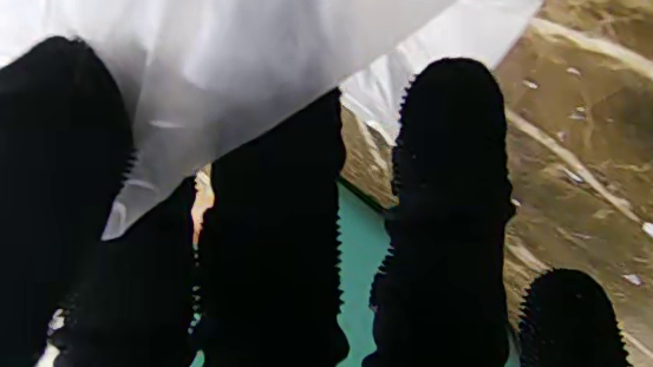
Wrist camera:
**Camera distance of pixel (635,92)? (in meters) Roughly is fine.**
Roughly 0.14 m.

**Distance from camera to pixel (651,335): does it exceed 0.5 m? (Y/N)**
N.

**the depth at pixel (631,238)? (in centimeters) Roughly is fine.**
Roughly 18 cm.

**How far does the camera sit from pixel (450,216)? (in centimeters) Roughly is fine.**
Roughly 12 cm.

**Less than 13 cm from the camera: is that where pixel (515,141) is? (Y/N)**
N.

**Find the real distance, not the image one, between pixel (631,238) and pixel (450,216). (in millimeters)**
Roughly 80 mm.

